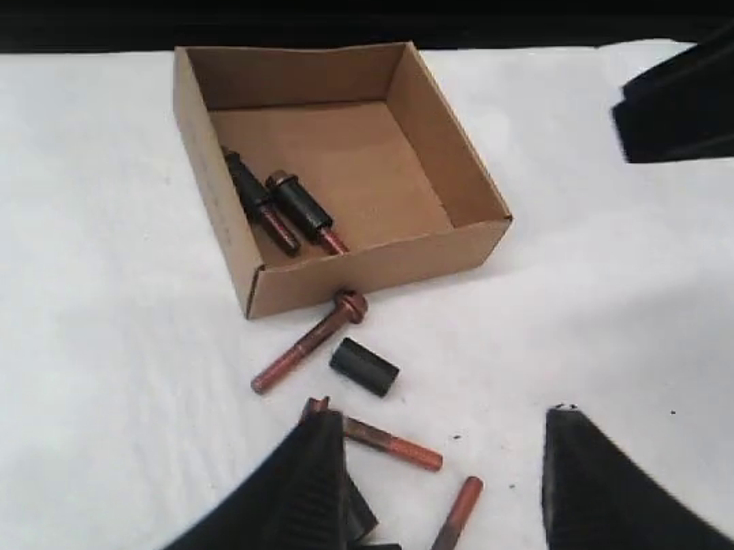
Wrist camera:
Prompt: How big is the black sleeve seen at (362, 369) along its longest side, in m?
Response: 0.034 m

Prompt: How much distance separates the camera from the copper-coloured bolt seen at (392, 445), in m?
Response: 0.328 m

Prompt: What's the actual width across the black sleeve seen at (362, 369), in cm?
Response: 1.7 cm

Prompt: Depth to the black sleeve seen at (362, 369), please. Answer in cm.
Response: 34.2 cm

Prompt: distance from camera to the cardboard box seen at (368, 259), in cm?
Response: 34.9 cm

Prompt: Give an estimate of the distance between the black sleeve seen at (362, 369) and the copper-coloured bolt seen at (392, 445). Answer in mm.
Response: 41 mm

